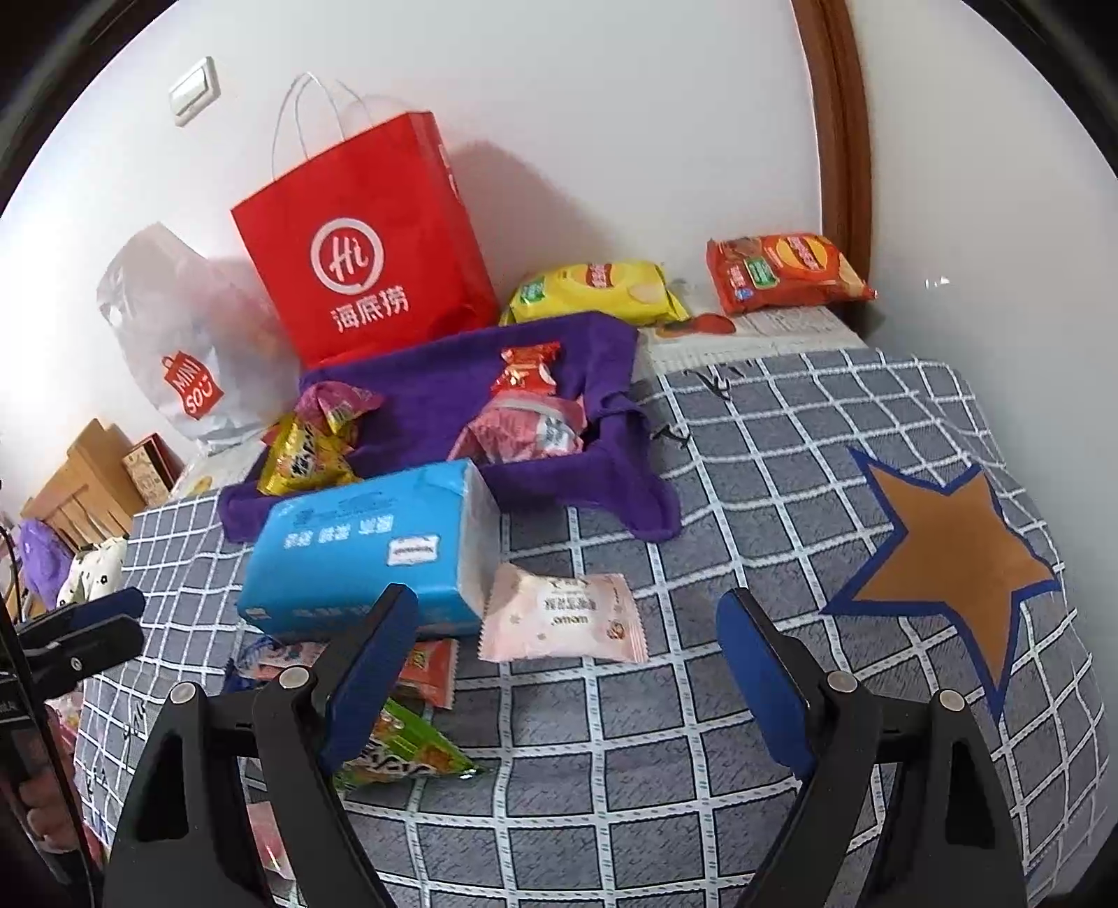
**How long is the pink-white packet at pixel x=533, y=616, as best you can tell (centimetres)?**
7.4 cm

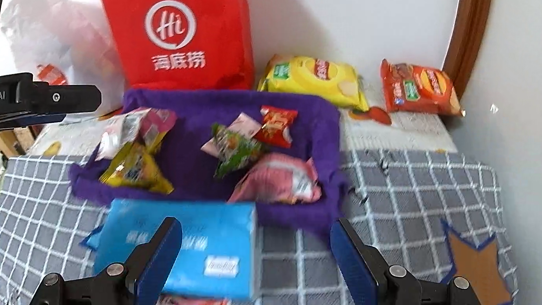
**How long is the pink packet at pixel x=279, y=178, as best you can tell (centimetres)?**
7.9 cm

